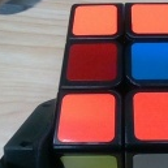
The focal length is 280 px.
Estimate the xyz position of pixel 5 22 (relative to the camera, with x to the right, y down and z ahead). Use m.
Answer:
(-0.055, -0.043, 0.215)

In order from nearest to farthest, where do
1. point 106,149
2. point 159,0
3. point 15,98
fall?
1. point 106,149
2. point 15,98
3. point 159,0

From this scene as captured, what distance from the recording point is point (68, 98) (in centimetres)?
7.4

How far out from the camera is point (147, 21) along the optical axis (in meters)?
0.086

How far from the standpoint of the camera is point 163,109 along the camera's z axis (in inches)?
2.70

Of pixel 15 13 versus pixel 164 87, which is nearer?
pixel 164 87

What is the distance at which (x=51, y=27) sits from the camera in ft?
0.662

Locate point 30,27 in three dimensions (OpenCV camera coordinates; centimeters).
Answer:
(-3.6, -3.8, 20.6)

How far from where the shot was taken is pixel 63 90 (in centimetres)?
7.6

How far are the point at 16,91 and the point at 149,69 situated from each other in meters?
0.111

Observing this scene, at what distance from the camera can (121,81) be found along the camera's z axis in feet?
0.247

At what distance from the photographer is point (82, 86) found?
76mm

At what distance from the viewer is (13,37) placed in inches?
7.99

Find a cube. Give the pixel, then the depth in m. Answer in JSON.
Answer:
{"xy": [159, 98], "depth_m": 0.071}

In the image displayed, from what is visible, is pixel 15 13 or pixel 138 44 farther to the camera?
pixel 15 13

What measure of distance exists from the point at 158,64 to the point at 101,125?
24 millimetres

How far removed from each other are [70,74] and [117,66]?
13 millimetres

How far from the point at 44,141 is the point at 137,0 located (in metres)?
0.161
